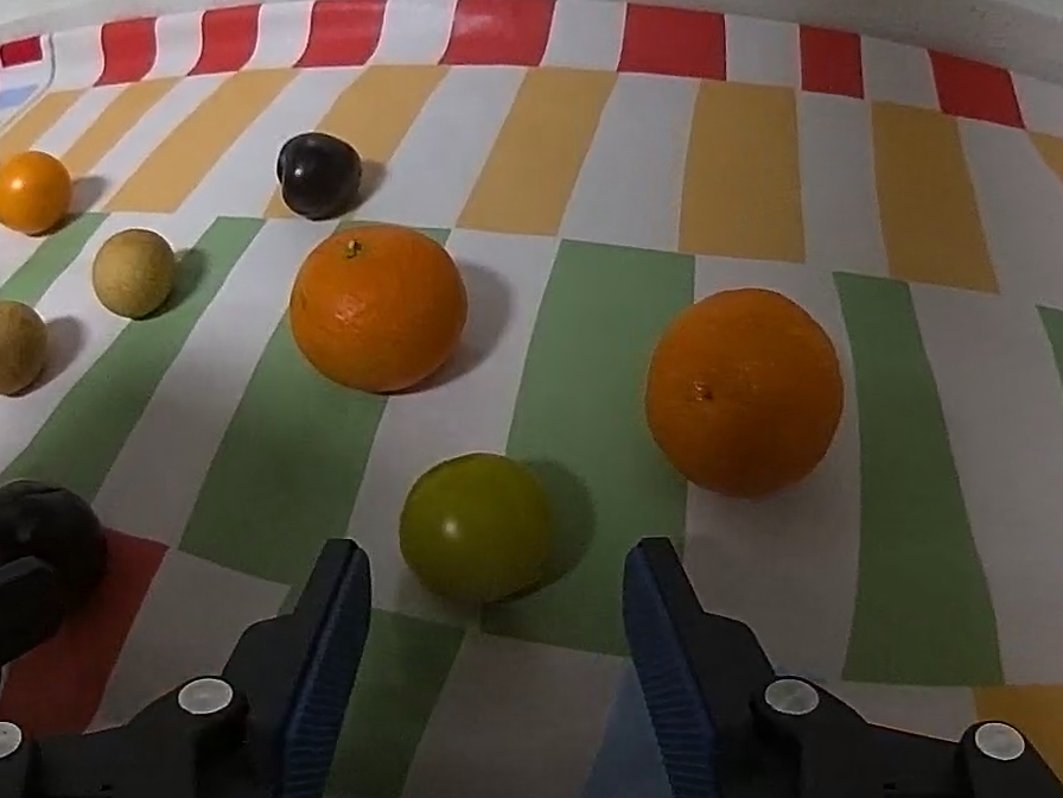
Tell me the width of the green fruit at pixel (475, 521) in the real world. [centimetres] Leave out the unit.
2.8
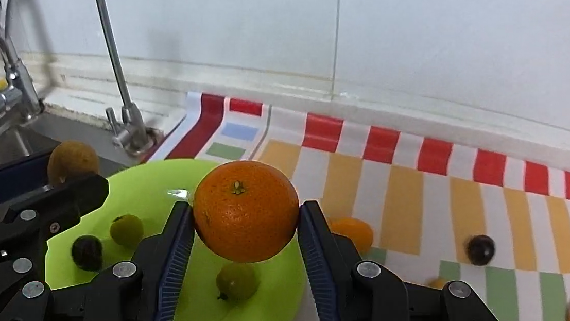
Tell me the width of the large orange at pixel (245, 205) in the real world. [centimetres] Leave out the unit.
3.9
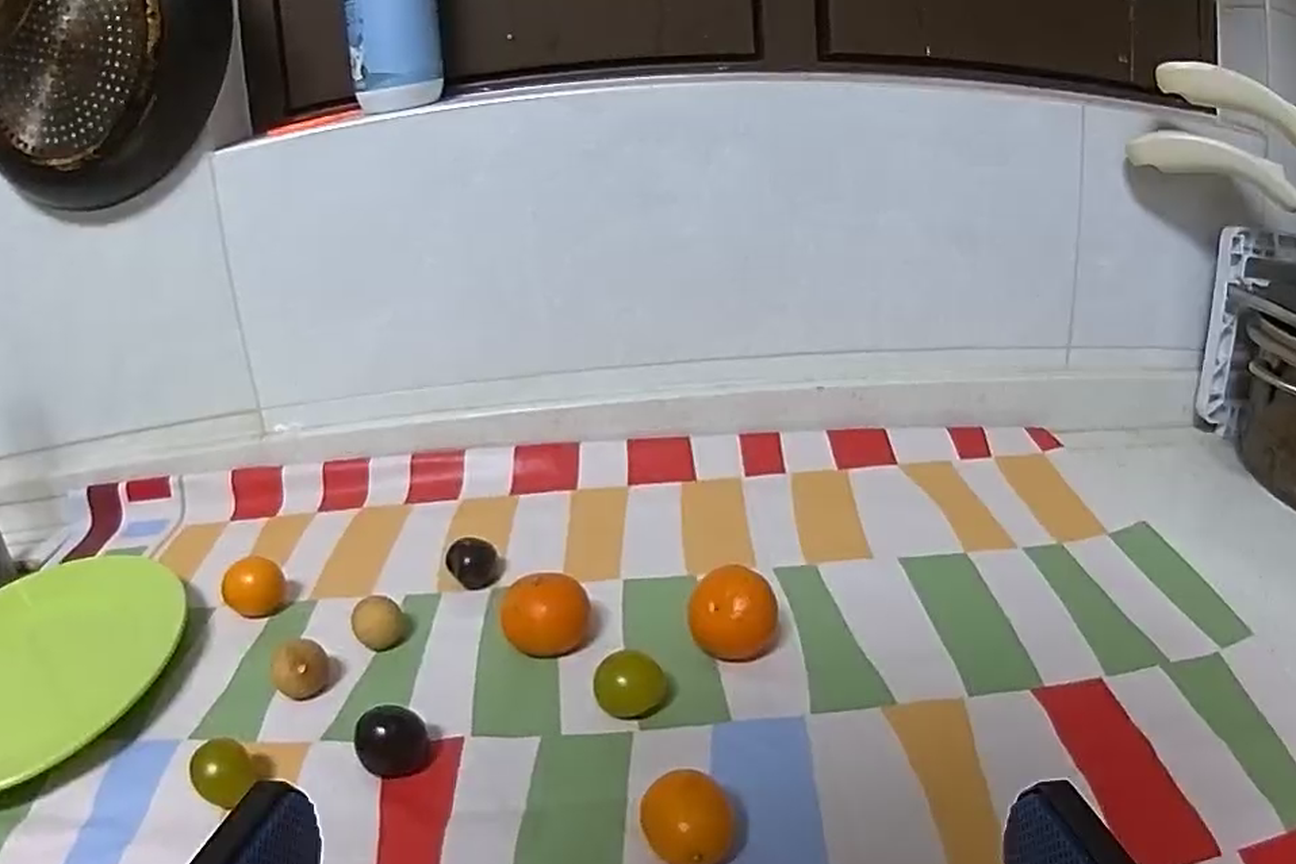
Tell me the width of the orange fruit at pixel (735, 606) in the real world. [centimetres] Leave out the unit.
3.9
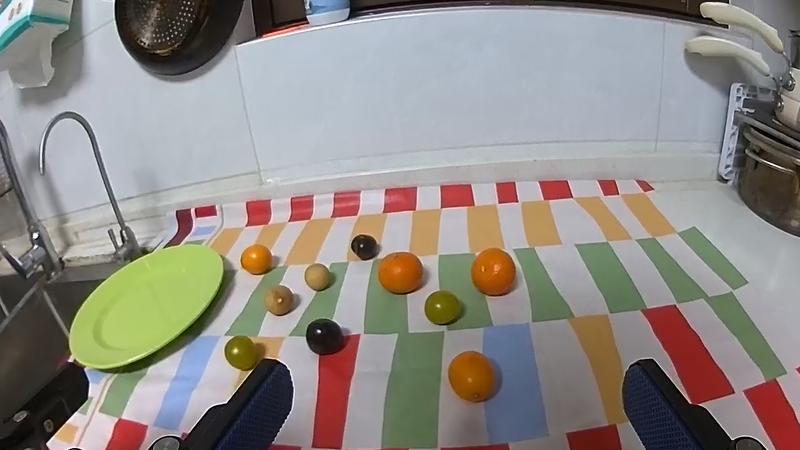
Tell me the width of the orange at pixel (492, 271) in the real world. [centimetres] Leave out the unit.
3.9
